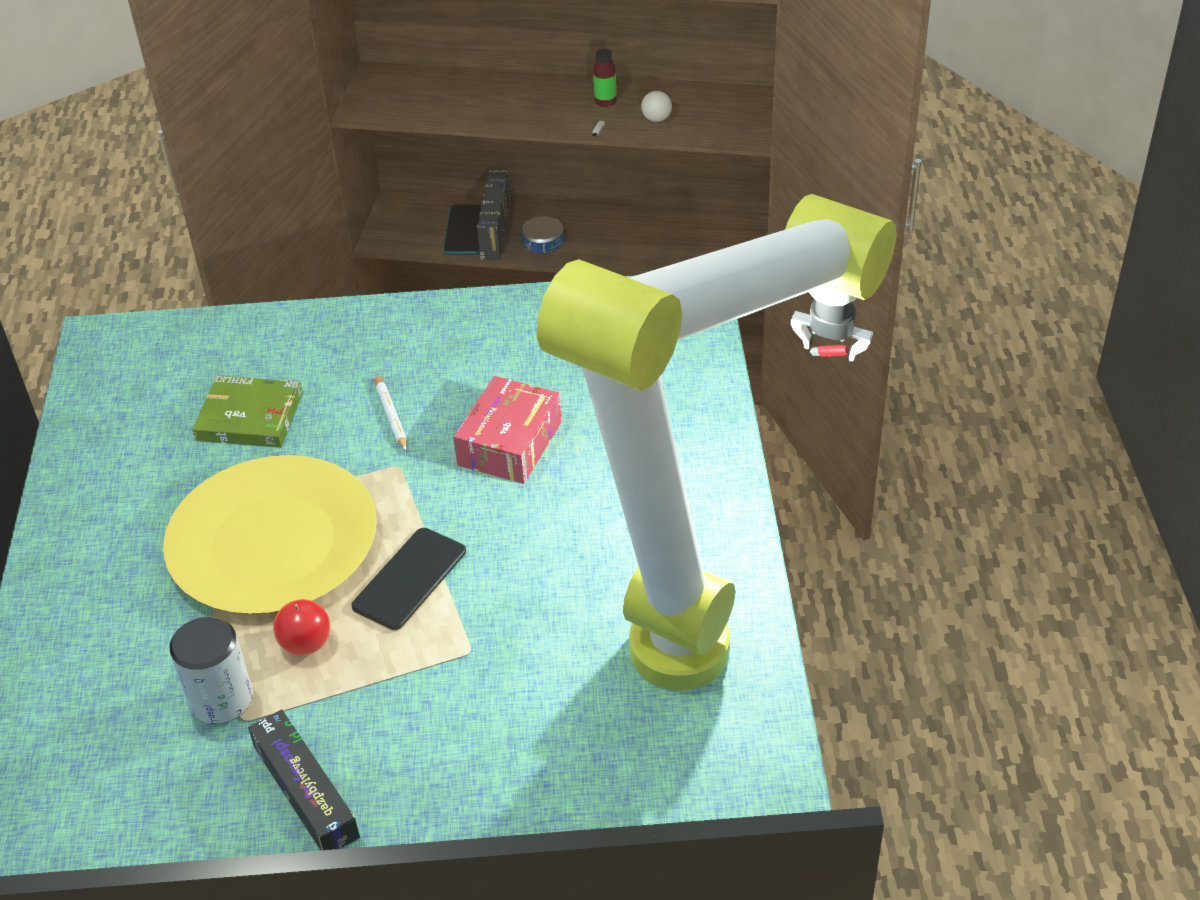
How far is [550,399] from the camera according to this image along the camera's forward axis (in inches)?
87.38

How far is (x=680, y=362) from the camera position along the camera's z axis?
7.681ft

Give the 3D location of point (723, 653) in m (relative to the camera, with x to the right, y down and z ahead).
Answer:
(0.141, 0.233, 1.942)

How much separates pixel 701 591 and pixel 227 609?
22.80 inches

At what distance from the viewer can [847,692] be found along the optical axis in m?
3.022

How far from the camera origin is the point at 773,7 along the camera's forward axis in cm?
313.7

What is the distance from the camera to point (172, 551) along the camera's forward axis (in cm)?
209.8

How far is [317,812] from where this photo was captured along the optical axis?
1801mm

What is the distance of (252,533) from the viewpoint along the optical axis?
2.136 meters

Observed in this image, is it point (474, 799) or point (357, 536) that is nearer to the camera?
point (474, 799)

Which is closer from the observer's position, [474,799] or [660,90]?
[474,799]

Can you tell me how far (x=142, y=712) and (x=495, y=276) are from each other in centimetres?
191.2

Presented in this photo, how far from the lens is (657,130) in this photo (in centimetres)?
316.5

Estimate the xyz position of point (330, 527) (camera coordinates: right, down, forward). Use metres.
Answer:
(-0.340, 0.098, 2.138)

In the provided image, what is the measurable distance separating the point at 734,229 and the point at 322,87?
87.3cm

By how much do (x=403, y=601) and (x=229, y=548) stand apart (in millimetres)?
246

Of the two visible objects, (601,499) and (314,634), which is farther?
(601,499)
